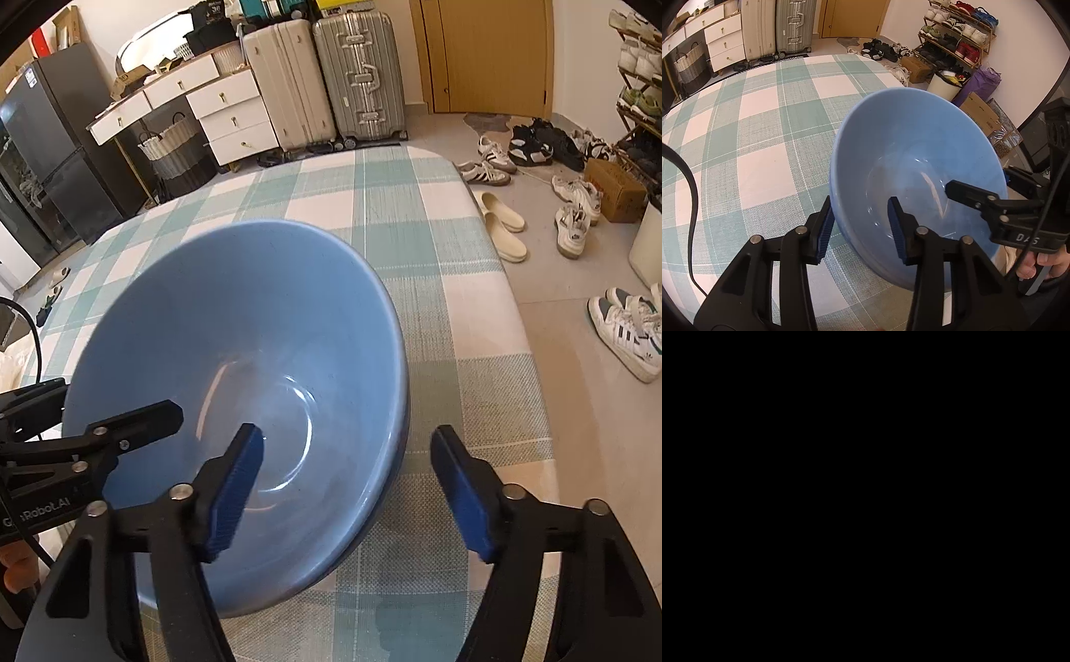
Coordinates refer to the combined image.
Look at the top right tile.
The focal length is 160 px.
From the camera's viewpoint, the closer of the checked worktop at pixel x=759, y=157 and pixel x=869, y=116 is pixel x=869, y=116.
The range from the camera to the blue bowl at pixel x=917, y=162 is 17.7 cm.
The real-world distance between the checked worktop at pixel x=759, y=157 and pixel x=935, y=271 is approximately 23.1 cm.
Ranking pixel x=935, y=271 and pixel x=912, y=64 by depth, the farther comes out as pixel x=912, y=64.
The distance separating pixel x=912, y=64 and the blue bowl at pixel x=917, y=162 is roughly 153.9 cm.
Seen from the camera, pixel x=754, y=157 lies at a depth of 18.6 cm.
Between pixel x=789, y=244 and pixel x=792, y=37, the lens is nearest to pixel x=789, y=244.
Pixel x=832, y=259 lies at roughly 14.7 cm from the camera.
